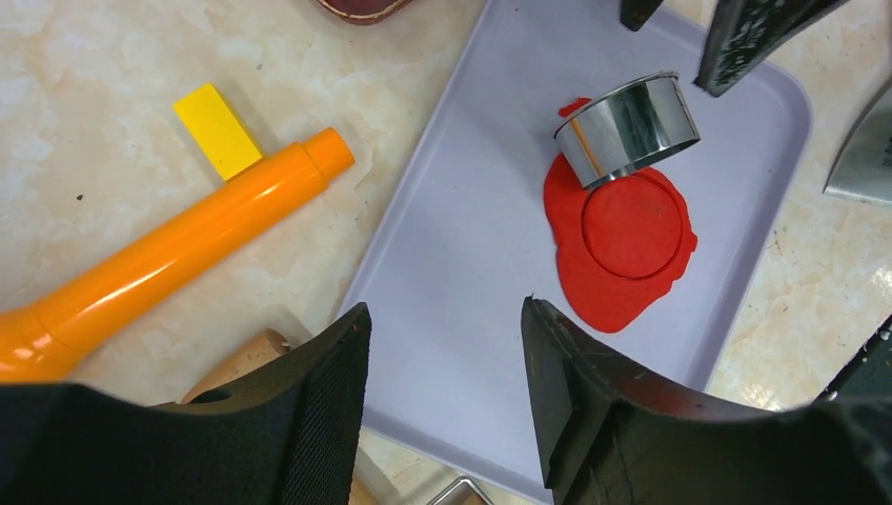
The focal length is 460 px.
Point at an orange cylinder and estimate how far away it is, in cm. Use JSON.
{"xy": [54, 330], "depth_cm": 21.9}
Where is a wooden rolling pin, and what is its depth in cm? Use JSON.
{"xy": [267, 346], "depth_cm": 23.8}
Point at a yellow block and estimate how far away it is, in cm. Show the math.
Pixel: (227, 144)
Edge pixels: (191, 94), (244, 168)
Apparent size = √((244 − 191)² + (168 − 94)²) = 91 px
Physical size ≈ 5.0 cm
Depth = focal length × physical size ÷ apparent size = 460 × 5.0 ÷ 91 = 25.3 cm
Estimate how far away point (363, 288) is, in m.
0.270
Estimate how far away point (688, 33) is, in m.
0.294
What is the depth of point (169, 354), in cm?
26.0
